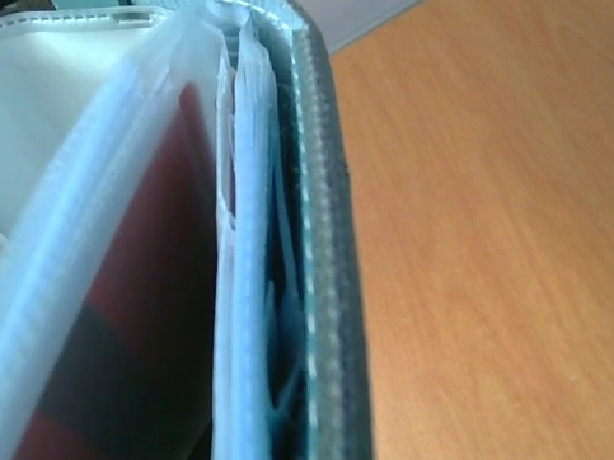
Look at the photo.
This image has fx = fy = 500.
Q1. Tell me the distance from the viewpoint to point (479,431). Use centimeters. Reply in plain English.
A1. Point (479,431) sits 39.4cm from the camera.

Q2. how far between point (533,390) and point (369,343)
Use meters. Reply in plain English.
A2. Point (533,390) and point (369,343) sit about 0.139m from each other.

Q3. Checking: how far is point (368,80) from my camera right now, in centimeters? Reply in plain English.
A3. The z-distance from the camera to point (368,80) is 60.6cm.

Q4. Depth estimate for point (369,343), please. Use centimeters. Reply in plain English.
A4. In camera coordinates, point (369,343) has a depth of 46.5cm.

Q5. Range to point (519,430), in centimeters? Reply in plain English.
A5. The camera sees point (519,430) at a depth of 38.3cm.

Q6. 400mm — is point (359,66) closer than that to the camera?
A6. No.

